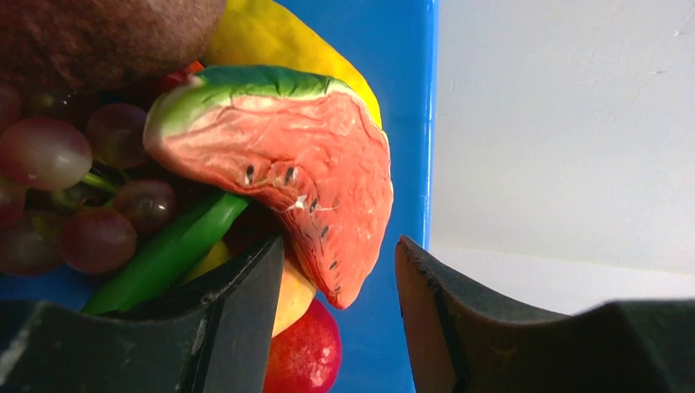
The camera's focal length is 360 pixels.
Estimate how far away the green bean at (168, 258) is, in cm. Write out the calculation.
Physical size ≈ 1.4 cm
Endpoints: (152, 241), (183, 273)
Apparent size = √((183 − 152)² + (273 − 241)²) = 45 px
Depth = focal length × physical size ÷ apparent size = 360 × 1.4 ÷ 45 = 11.2 cm
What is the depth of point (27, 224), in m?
0.088
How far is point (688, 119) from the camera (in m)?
0.295
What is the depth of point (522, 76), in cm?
27.9
